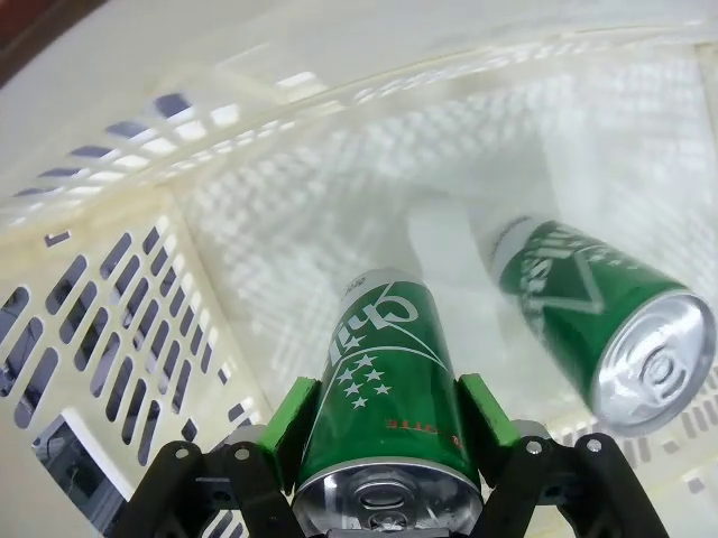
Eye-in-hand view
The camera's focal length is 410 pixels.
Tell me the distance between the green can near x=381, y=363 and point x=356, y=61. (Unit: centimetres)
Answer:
8.4 centimeters
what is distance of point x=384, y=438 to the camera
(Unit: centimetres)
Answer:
9.1 centimeters
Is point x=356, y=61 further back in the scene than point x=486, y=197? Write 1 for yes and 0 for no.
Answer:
0
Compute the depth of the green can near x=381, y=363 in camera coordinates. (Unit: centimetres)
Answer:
12.0 centimeters
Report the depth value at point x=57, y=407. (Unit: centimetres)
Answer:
10.5 centimeters
